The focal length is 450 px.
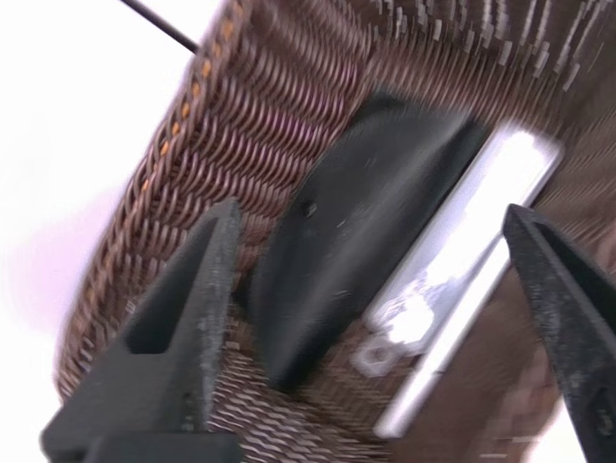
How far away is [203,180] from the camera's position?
0.735ft

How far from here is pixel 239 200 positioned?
245mm

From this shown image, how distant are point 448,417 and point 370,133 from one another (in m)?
0.145

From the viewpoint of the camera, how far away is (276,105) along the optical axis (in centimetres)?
24.0

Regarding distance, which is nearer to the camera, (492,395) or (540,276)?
(540,276)

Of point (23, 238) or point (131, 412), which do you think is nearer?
point (131, 412)

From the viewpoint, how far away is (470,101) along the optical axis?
0.254 metres

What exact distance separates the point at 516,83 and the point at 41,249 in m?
0.254

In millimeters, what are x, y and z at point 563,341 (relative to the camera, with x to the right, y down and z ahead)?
(55, 24, 91)

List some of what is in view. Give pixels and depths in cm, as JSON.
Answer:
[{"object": "slim white-silver pen", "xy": [443, 354], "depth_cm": 23.5}, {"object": "folded black cloth", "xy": [348, 243], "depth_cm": 23.2}, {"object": "translucent grey case", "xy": [484, 209], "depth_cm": 22.9}]

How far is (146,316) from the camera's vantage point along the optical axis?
8.7cm

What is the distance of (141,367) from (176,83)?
0.546 feet

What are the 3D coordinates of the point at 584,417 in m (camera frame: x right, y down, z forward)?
(0.054, 0.036, 0.083)

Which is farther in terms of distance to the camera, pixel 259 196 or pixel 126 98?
pixel 259 196

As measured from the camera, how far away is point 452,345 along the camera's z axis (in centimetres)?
23.2

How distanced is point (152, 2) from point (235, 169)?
3.29 inches

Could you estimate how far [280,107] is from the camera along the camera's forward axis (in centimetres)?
24.4

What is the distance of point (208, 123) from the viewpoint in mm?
213
